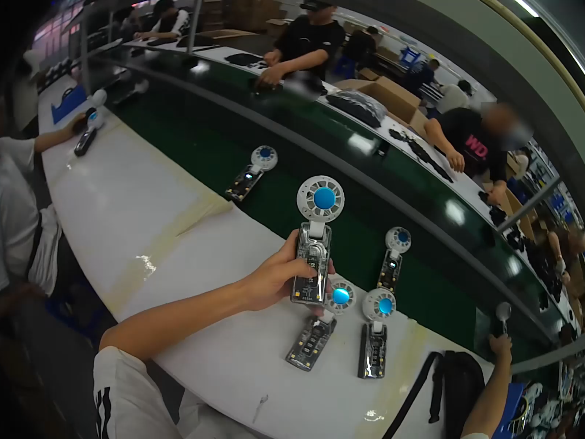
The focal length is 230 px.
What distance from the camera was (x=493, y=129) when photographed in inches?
41.90

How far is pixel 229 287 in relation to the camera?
27.1 centimetres

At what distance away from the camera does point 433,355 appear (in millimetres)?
350

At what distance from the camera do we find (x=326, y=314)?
35.1 centimetres

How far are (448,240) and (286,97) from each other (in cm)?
89.7

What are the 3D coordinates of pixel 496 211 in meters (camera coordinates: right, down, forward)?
(1.066, -0.054, 0.820)

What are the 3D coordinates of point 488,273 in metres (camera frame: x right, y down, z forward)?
(0.654, 0.180, 0.526)

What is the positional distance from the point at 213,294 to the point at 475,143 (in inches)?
56.35

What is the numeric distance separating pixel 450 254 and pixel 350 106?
0.713 m

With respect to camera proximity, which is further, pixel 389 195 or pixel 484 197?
pixel 484 197

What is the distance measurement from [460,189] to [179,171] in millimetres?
1107

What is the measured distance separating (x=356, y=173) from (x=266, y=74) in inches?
25.40

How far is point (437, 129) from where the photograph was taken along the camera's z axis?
944mm

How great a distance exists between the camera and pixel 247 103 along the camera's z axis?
888 mm

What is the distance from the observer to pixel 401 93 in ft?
4.689

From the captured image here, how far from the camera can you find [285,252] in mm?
290

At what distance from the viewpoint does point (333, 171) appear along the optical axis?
62.8 cm

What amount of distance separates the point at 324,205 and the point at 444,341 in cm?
44.2

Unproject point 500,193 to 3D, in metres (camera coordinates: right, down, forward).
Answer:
(1.208, -0.172, 0.889)
